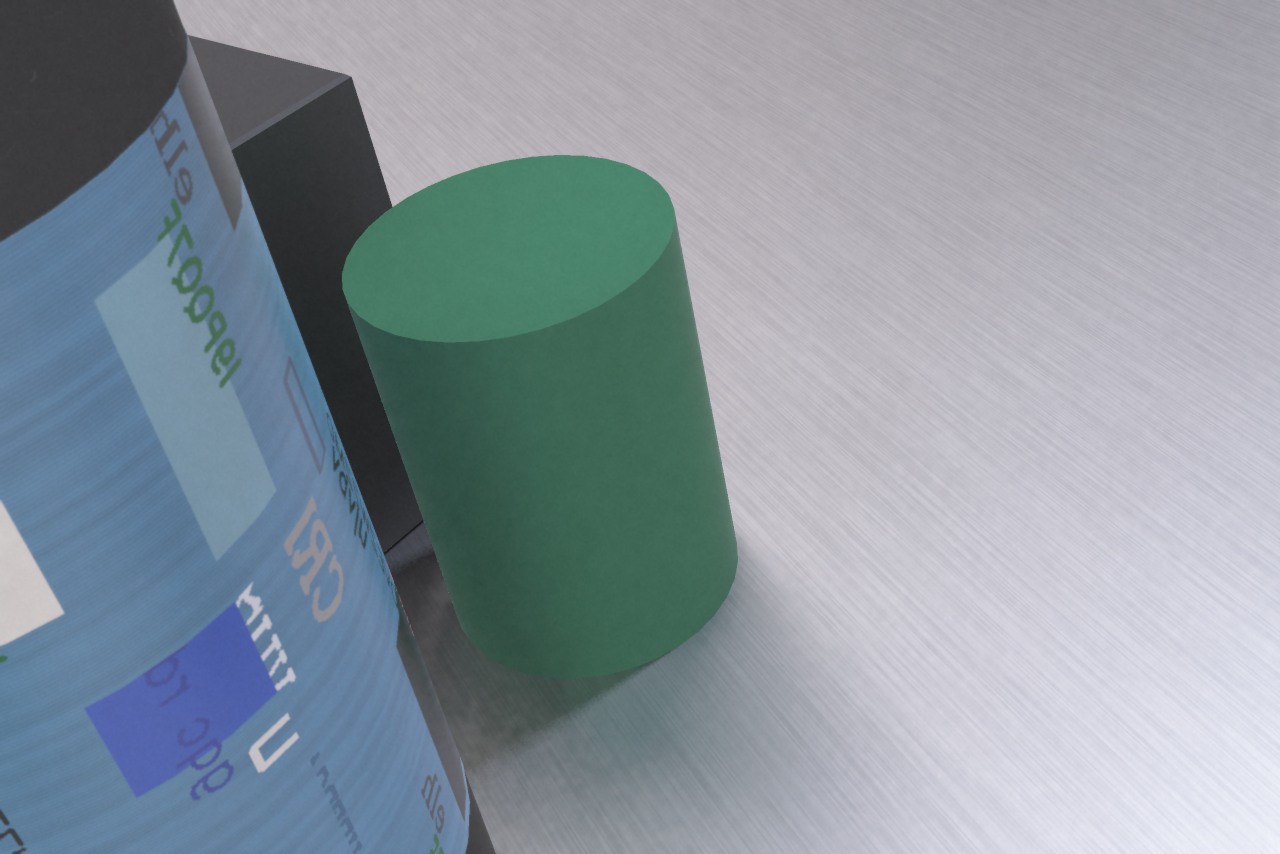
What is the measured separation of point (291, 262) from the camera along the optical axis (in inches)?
10.99

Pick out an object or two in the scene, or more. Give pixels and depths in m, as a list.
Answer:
- cylinder (551, 409): 0.247 m

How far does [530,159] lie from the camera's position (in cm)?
28.0

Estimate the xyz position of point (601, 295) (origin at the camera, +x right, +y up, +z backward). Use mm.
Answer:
(-6, 20, -242)

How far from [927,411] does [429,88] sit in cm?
23.0

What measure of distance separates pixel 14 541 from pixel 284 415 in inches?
1.29

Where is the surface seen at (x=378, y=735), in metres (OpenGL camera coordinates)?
(-0.030, -0.036, -0.182)

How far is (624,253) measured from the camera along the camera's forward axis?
250mm

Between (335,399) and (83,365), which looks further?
(335,399)

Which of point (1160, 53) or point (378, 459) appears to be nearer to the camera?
point (378, 459)

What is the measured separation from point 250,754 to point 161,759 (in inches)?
0.41

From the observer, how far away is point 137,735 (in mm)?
152

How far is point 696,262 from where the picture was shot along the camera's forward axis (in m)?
0.385

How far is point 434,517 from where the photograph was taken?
273 mm

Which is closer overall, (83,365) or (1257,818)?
(83,365)

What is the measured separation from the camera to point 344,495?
6.96 inches

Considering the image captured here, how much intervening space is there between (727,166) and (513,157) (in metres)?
0.064

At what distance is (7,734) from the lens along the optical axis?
0.475ft
